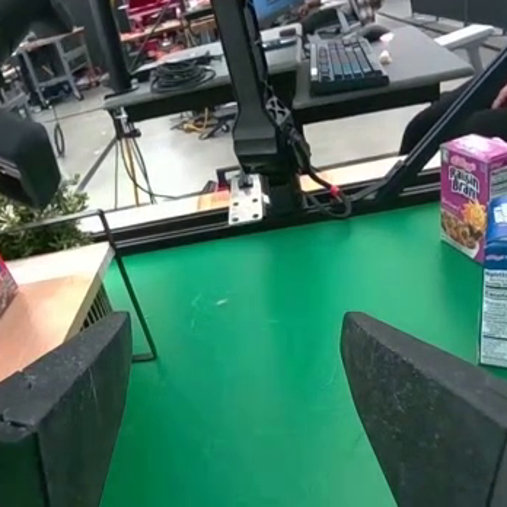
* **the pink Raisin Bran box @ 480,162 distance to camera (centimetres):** 46
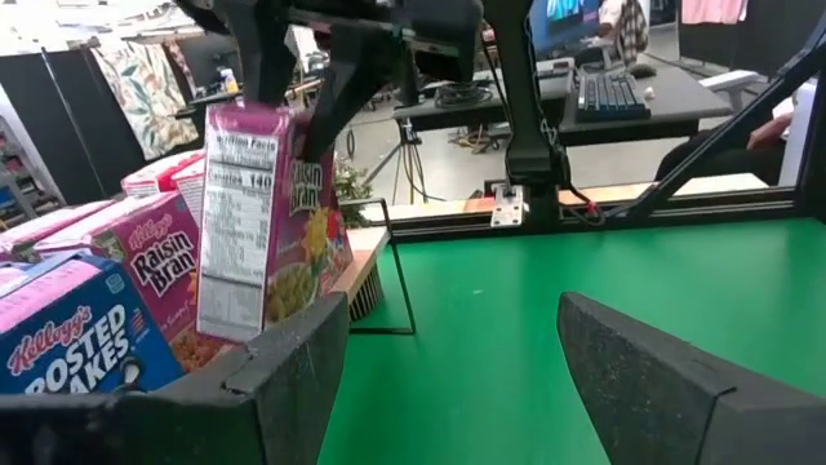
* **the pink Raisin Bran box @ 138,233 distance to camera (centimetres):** 24
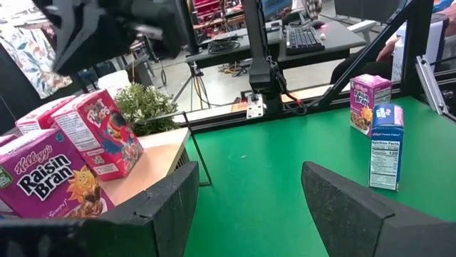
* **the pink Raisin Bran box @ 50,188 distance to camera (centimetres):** 23
